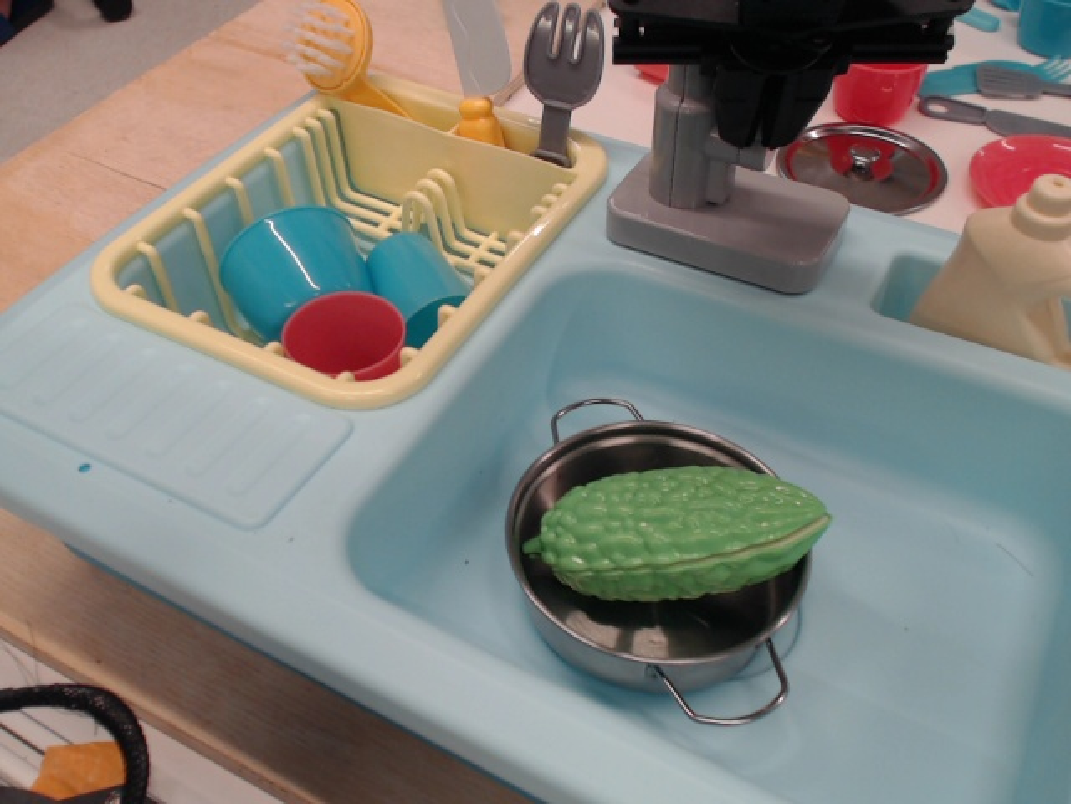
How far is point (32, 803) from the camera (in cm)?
25.9
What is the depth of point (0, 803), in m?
0.259
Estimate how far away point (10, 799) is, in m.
0.259
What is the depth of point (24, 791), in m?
0.261
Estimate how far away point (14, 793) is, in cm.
26.1
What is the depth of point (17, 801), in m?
0.259
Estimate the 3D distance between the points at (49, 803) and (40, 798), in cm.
0.3
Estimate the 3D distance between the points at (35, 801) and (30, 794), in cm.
0.3
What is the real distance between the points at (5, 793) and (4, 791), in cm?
0.1
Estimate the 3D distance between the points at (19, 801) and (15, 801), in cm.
0.1
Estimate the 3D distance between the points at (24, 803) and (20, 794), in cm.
0.3
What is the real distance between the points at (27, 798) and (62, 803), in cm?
1.0
